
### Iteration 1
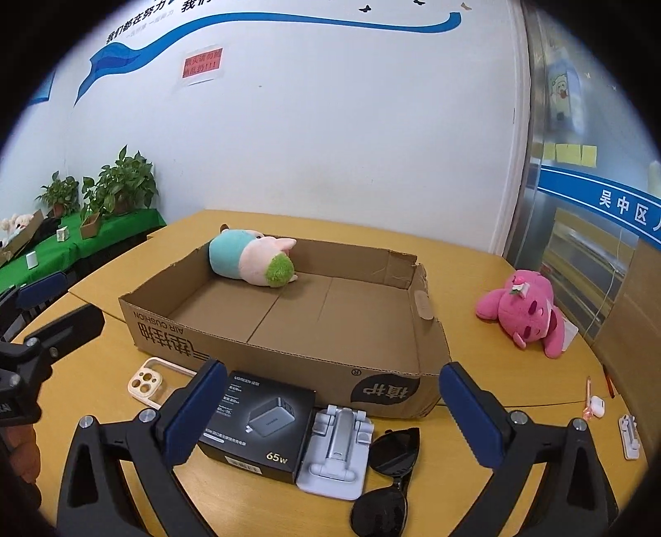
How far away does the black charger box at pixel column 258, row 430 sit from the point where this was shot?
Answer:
200 millimetres.
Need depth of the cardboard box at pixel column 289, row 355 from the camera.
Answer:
237 millimetres.
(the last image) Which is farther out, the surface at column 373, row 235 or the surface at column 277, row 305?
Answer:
The surface at column 373, row 235.
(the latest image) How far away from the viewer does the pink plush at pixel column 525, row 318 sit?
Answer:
373 millimetres.

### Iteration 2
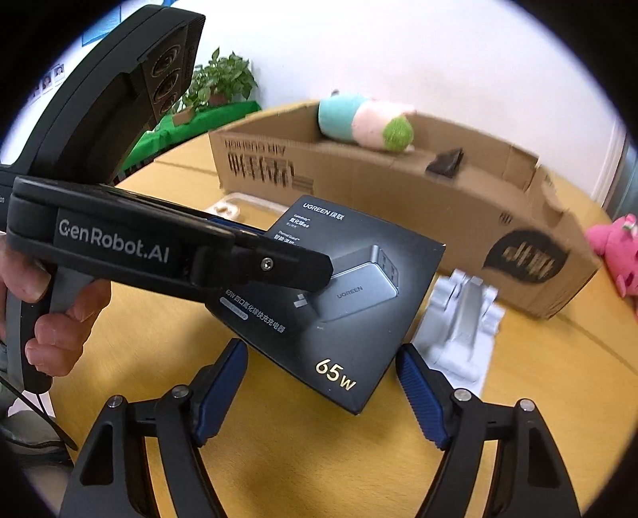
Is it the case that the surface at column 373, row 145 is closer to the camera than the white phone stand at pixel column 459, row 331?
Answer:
No.
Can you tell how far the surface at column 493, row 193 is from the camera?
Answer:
306 millimetres.

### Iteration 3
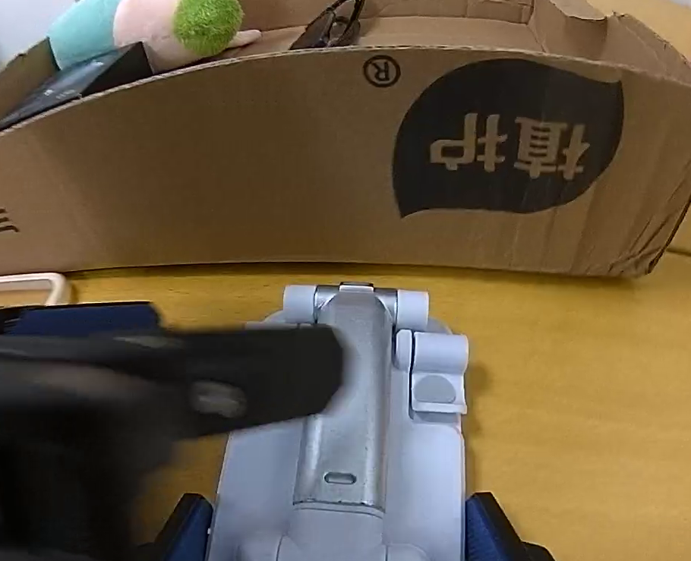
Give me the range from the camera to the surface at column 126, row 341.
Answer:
65 millimetres.
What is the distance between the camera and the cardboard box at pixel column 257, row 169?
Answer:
144 millimetres.
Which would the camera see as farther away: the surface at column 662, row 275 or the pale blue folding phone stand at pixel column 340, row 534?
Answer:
The surface at column 662, row 275.
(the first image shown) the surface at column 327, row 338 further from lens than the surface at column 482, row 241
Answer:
No.
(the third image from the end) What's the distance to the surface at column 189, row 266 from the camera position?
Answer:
415 millimetres.
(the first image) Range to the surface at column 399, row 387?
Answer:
236 millimetres.
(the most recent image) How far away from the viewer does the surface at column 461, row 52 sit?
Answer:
106 millimetres.
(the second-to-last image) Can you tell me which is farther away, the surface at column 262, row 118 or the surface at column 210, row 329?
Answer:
The surface at column 262, row 118.
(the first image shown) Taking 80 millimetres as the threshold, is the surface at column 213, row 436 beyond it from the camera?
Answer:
Yes.
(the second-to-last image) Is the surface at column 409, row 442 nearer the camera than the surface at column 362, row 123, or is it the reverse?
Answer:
The surface at column 409, row 442.
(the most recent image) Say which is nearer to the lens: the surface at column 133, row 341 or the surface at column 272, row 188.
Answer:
The surface at column 133, row 341.
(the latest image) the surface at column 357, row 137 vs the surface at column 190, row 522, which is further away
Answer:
The surface at column 357, row 137.
